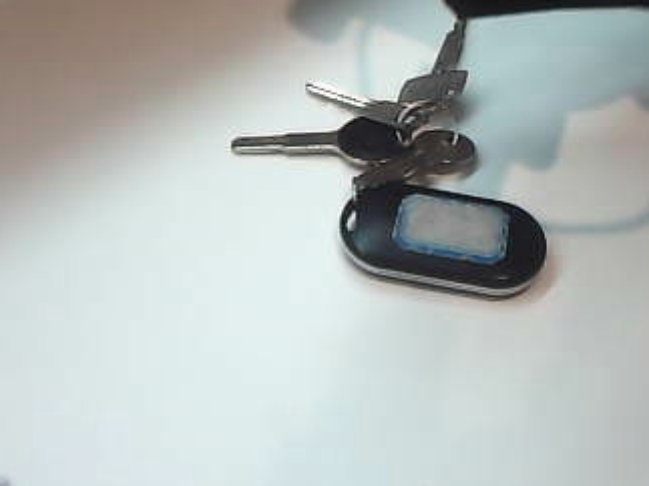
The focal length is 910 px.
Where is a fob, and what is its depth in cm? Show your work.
Position in the image: (414, 233)
Endpoints: (340, 220), (543, 257)
Span in the image = √((543 − 340)² + (257 − 220)²) = 206 px
Physical span ≈ 6.9 cm
Distance from the camera = focal length × physical span ÷ span in the image = 910 × 6.9 ÷ 206 = 30.5 cm
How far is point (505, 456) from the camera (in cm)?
26.7
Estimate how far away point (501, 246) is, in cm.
30.0
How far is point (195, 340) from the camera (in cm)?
28.4
